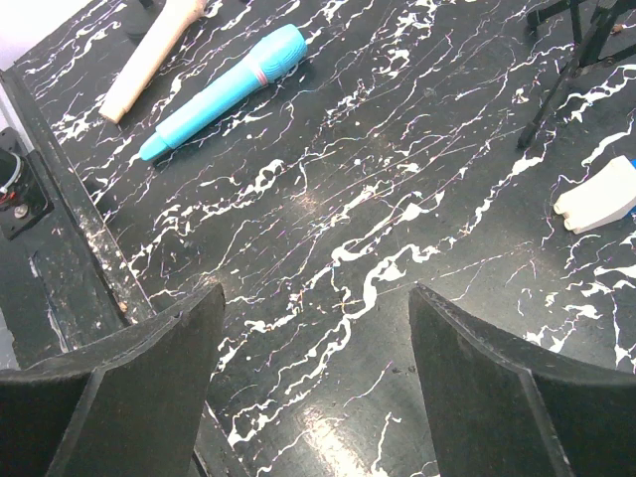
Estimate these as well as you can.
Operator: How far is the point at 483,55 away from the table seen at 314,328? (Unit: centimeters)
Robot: 33.4 centimeters.
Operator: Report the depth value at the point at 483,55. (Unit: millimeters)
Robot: 409 millimeters.
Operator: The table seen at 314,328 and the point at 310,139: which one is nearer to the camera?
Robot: The table seen at 314,328.
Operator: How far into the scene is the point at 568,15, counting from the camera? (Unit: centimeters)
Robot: 40.0 centimeters.
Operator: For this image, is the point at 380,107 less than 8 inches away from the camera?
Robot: No.
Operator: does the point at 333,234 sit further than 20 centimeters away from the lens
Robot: Yes.
